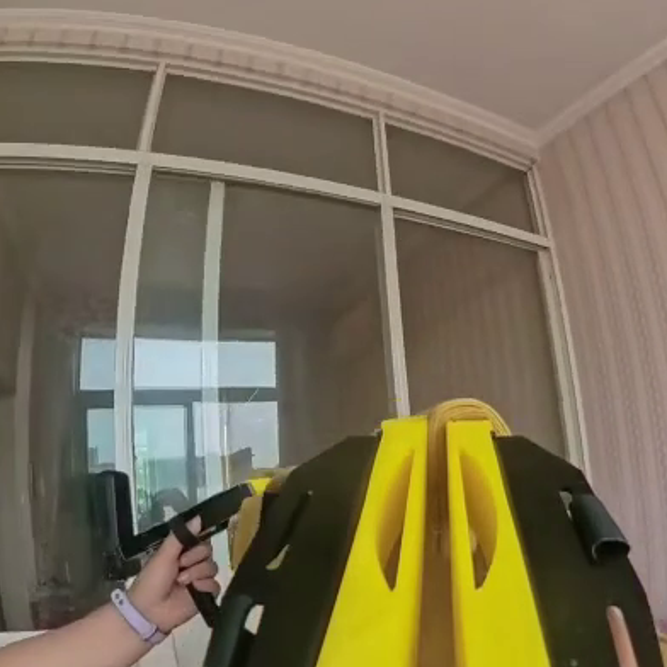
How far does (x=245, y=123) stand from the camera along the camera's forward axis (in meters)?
1.639

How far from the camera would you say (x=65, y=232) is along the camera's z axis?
1385 mm

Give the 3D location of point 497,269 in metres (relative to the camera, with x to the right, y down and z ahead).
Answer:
(0.661, -0.276, 1.877)

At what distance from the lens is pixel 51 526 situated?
118.8cm

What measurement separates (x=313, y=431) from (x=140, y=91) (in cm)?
131.4

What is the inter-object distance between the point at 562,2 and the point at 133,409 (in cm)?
182.6

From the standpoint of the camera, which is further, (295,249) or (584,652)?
(295,249)

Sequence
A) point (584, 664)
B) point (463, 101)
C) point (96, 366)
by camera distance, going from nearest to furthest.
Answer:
point (584, 664), point (96, 366), point (463, 101)

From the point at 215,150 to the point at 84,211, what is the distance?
466 mm

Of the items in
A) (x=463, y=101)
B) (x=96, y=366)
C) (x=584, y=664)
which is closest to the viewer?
(x=584, y=664)

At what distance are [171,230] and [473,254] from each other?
1128mm

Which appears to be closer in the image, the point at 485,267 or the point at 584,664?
the point at 584,664

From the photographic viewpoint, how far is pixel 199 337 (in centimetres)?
143.7

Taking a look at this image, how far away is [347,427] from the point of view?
1548mm

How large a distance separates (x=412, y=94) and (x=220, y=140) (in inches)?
30.40

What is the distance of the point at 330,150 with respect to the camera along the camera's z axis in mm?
1729

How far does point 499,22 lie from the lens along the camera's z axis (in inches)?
56.07

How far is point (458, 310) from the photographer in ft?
5.875

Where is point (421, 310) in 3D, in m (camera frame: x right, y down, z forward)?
(0.318, -0.088, 1.740)

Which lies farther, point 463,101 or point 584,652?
point 463,101

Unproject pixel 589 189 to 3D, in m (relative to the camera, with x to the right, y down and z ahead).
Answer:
(1.012, -0.626, 1.735)

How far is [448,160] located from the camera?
191.3 centimetres

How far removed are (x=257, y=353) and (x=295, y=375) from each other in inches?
5.47
